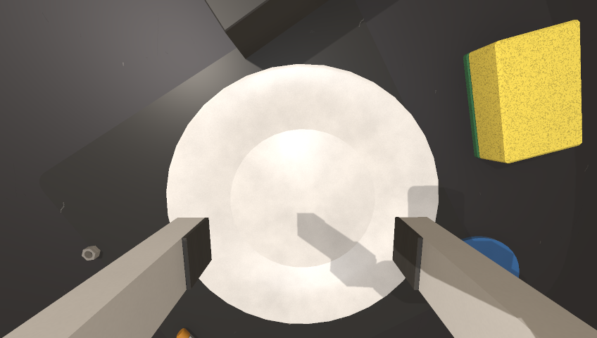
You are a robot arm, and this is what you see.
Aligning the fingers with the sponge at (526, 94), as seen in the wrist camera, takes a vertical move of 8 centimetres up.
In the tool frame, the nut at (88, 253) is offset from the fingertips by 23 centimetres left, 8 centimetres down and 12 centimetres forward.
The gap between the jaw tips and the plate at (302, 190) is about 12 centimetres.
